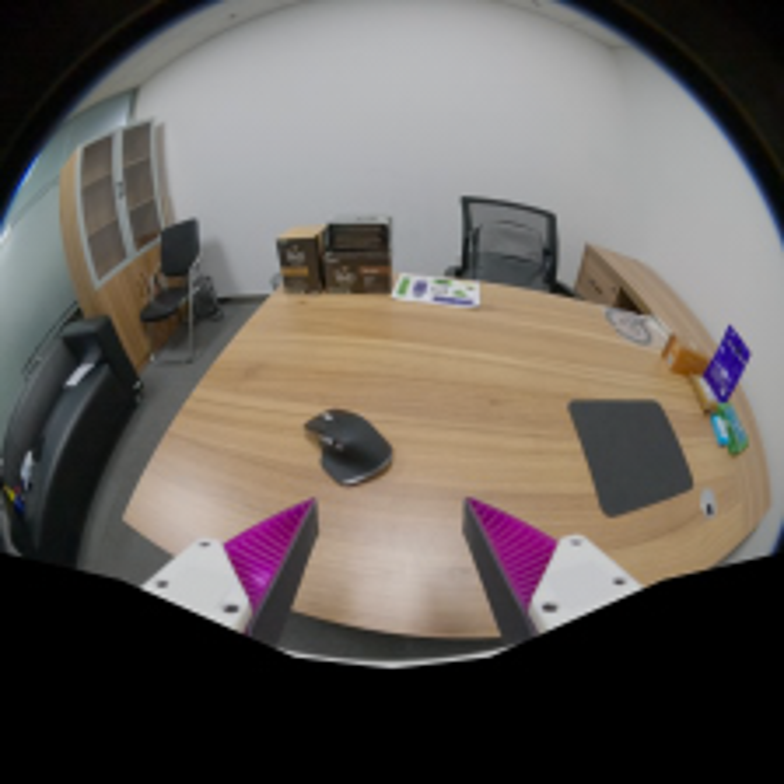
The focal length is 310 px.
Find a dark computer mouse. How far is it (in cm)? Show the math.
Pixel: (351, 449)
Edges: (324, 468), (369, 423)
Apparent size = √((369 - 324)² + (468 - 423)²) = 64 px
Real size ≈ 7.8 cm
Depth = focal length · real size / apparent size = 310 · 7.8 / 64 = 37.8 cm
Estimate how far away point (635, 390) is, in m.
0.463
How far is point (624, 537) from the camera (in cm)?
27.4
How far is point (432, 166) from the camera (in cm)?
136.1
